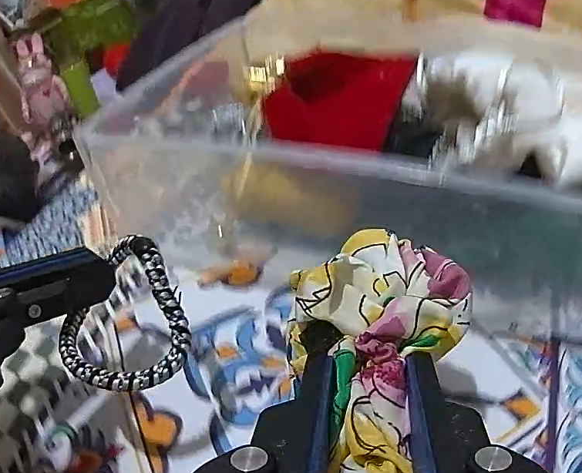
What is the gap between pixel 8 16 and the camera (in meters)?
1.47

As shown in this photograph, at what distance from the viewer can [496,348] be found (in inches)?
6.77

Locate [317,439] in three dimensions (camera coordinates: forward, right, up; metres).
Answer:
(0.084, 0.004, -0.038)

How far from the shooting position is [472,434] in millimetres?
79

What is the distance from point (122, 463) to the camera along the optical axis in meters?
0.16

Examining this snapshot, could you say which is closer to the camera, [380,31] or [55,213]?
[55,213]

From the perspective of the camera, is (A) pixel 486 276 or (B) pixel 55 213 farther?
(B) pixel 55 213

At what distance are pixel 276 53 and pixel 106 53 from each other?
756 mm

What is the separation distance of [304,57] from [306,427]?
18.3 cm

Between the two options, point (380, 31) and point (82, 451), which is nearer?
point (82, 451)

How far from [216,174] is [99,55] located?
1214 mm

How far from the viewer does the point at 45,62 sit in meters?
0.99

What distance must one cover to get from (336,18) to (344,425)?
661 mm

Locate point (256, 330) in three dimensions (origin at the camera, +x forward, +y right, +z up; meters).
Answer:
(0.203, -0.015, -0.040)

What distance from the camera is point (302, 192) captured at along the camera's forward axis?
177mm

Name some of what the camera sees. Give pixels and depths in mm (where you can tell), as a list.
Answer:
- floral scrunchie (385,327): 112 mm
- hair tie (130,327)
- bin (531,213): 137 mm

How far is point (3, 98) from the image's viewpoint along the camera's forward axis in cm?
152.0

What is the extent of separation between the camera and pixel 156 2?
1607 millimetres
